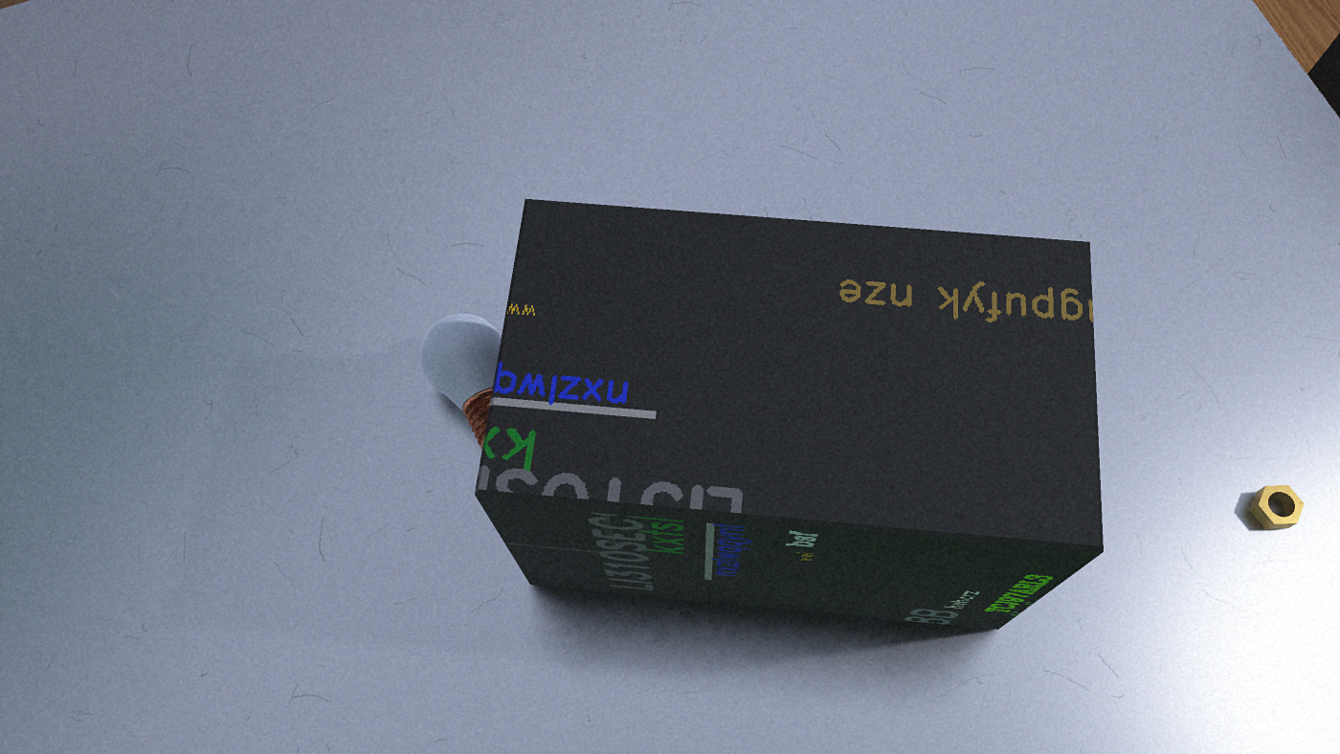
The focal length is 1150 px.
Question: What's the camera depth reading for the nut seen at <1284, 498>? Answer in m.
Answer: 0.282 m

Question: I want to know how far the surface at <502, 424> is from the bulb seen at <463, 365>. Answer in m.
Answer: 0.072 m

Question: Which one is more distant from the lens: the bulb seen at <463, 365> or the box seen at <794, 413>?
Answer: the bulb

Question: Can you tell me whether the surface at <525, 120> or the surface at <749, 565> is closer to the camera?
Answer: the surface at <749, 565>

